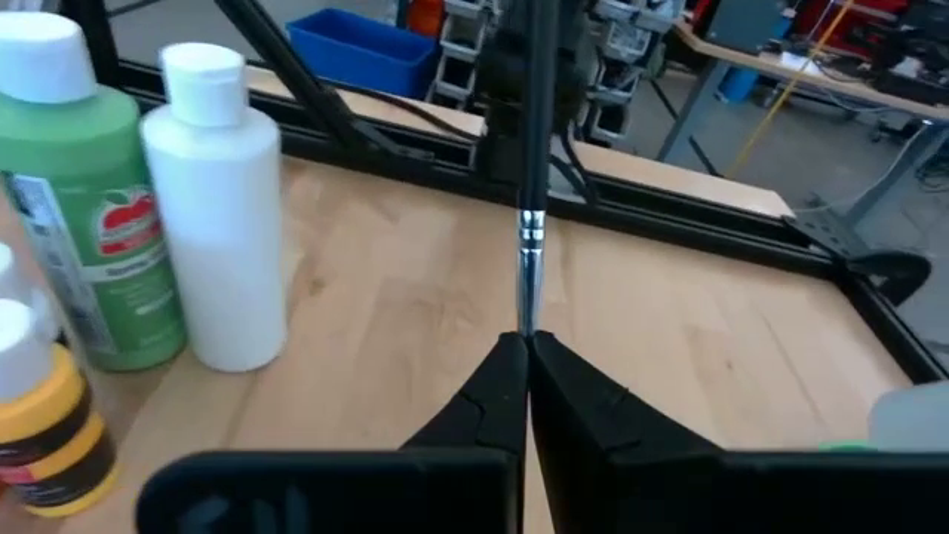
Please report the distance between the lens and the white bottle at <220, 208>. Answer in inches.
Looks like 7.6 in.

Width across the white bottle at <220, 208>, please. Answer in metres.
About 0.048 m, judging by the image.

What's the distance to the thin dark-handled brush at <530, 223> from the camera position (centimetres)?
10.9 cm from the camera.

